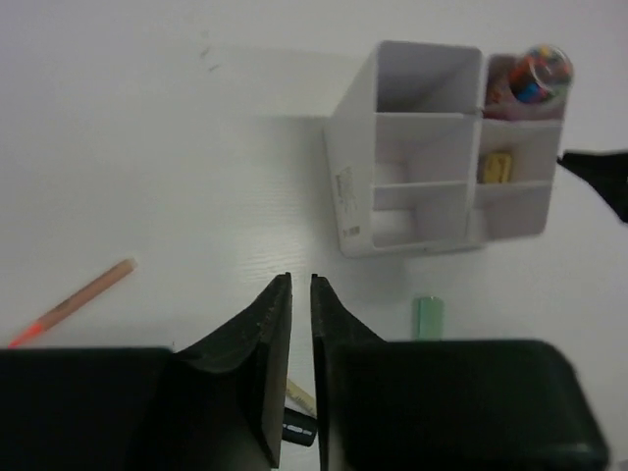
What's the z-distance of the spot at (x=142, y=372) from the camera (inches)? approx. 1.3 inches
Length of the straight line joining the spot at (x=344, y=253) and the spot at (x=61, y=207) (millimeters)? approx. 249 millimeters
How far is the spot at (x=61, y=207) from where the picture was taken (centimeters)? approx. 31.3 centimeters
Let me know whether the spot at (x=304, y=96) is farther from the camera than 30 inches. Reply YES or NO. NO
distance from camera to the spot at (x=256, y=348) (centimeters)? approx. 7.9 centimeters
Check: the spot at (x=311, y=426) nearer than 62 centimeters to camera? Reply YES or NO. YES
